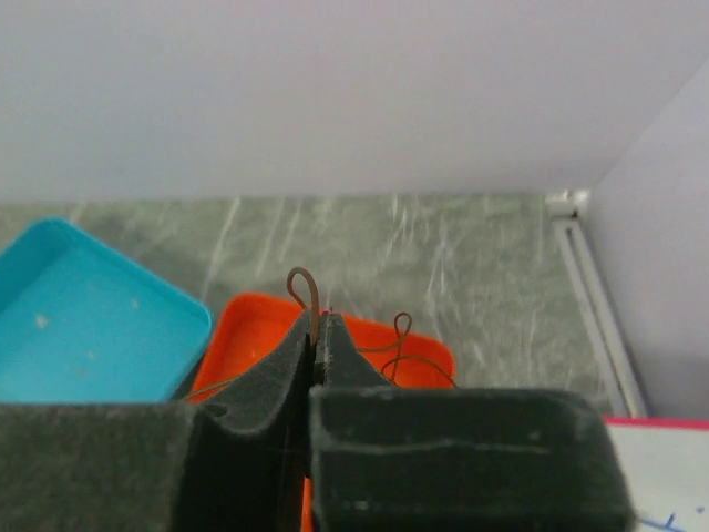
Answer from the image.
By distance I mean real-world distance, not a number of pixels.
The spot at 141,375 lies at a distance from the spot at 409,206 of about twelve inches.
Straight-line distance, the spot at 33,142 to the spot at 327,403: eighteen inches.
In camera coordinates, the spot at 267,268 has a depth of eighteen inches.
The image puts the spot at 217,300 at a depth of seventeen inches.
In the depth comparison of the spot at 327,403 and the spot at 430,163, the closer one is the spot at 327,403.
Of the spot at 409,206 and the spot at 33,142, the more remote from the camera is the spot at 409,206.
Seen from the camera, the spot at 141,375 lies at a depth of fifteen inches.
